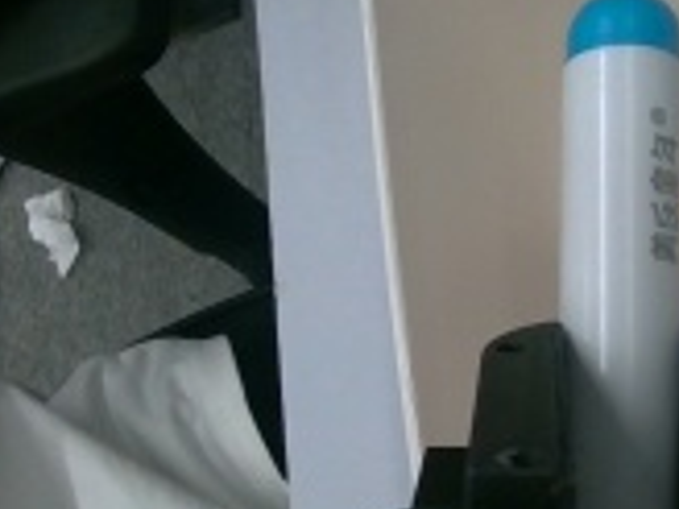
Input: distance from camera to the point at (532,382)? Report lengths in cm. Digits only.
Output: 8.6
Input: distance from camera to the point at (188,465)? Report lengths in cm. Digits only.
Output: 43.0
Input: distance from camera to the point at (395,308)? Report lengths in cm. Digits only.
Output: 13.4
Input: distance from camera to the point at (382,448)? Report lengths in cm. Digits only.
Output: 29.9
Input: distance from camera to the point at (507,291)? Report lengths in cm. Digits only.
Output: 16.1
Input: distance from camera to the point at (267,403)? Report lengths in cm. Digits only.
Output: 43.0
